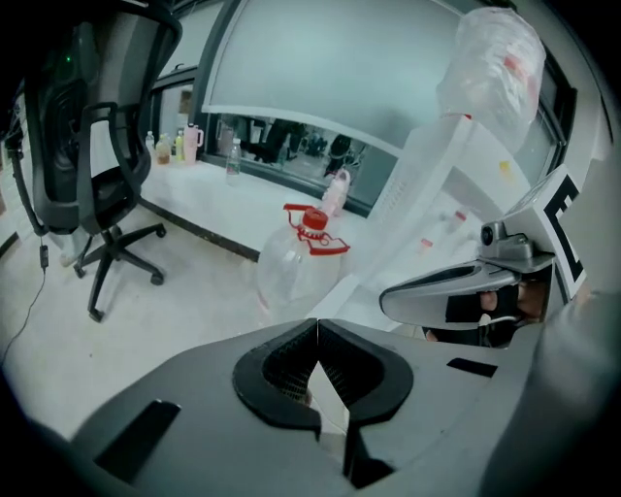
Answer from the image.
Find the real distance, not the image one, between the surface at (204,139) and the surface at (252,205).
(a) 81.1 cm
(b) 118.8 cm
a
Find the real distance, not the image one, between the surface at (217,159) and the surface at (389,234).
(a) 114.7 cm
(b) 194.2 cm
a
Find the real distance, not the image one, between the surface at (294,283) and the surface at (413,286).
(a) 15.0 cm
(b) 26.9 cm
b
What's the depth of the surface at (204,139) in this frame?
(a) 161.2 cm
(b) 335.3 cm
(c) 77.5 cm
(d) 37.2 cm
c
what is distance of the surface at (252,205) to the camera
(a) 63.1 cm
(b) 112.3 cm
a
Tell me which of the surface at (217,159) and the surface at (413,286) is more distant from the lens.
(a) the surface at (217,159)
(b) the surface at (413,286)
a
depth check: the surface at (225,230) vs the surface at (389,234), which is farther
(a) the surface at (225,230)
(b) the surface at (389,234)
a
